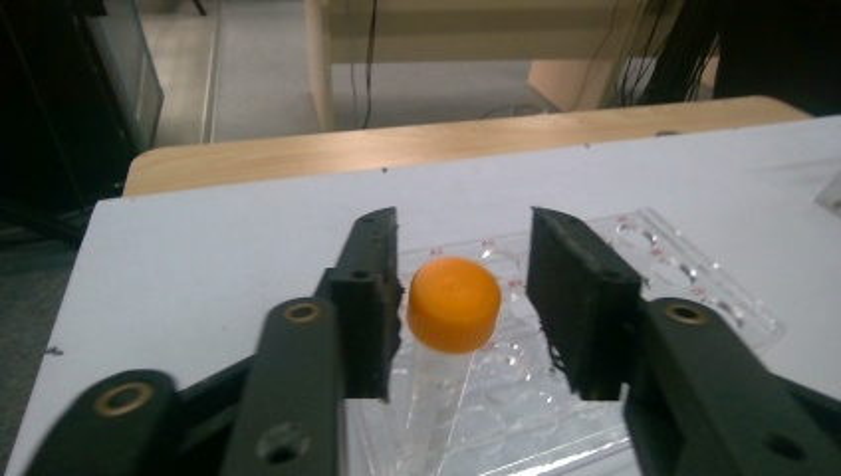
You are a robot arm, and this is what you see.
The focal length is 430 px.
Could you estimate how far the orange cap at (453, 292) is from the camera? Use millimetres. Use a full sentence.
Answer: Measured from the camera, the orange cap at (453, 292) is 96 mm away.
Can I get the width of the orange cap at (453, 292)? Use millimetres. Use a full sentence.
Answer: The breadth of the orange cap at (453, 292) is about 20 mm.
